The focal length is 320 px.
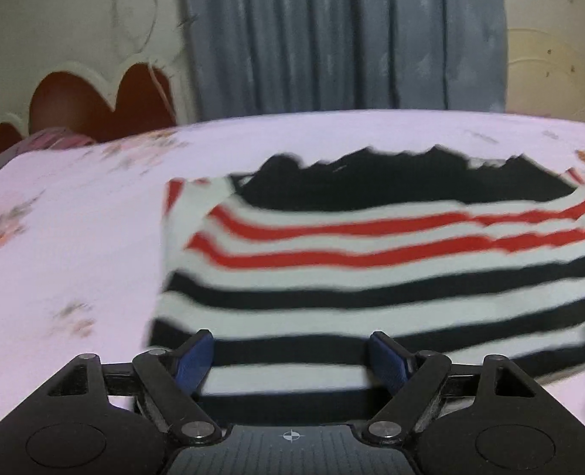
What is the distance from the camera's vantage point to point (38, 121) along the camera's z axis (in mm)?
1324

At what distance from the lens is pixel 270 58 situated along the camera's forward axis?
4.315ft

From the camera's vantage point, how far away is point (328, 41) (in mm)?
1281

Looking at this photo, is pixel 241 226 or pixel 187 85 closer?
pixel 241 226

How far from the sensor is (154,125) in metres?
1.46

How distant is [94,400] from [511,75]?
78.96 inches

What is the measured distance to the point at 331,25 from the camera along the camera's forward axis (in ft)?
4.04

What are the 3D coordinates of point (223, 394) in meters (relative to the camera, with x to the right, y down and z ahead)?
(-0.030, 0.066, 0.124)

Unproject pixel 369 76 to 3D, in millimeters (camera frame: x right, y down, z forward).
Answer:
(350, -755, 1338)

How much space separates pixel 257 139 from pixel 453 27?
4.547 ft

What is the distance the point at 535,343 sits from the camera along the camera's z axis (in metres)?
0.13

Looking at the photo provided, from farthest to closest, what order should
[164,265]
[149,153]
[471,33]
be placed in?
[471,33]
[149,153]
[164,265]

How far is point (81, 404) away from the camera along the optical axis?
0.06 meters

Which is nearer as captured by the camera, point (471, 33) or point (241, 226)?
point (241, 226)

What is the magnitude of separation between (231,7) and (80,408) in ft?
5.14

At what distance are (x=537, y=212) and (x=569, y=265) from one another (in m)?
0.07

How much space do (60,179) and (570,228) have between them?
2.105 feet

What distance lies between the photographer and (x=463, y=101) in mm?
1309

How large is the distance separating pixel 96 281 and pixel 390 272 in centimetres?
21.4

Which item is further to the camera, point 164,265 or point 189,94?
point 189,94

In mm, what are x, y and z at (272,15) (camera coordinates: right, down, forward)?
(-92, -1005, 1195)

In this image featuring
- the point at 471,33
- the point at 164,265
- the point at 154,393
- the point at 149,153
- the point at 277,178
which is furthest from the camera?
the point at 471,33

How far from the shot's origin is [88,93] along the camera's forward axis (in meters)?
1.32
